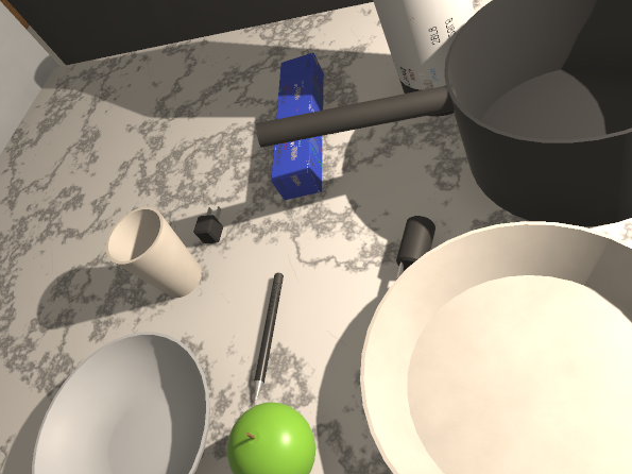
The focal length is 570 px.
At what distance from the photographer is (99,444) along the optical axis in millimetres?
546

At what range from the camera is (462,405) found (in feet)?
1.471

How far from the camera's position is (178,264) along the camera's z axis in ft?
1.901

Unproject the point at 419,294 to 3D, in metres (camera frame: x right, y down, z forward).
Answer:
(0.087, 0.049, 0.488)

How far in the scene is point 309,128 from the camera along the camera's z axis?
0.491 meters

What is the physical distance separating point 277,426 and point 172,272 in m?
0.216

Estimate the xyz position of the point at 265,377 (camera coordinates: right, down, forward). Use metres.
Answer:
(-0.047, 0.129, 0.522)

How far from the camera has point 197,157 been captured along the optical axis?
2.418ft

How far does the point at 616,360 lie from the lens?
42.8 cm

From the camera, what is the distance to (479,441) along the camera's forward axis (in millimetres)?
430

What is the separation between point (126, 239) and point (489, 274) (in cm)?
36.1

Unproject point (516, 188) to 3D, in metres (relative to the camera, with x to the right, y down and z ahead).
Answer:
(0.168, -0.041, 0.485)

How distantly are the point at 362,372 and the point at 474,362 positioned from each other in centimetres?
9.1

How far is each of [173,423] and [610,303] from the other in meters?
0.389

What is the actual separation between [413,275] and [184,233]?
1.002ft

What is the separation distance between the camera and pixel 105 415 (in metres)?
0.559

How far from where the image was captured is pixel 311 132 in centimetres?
49.3
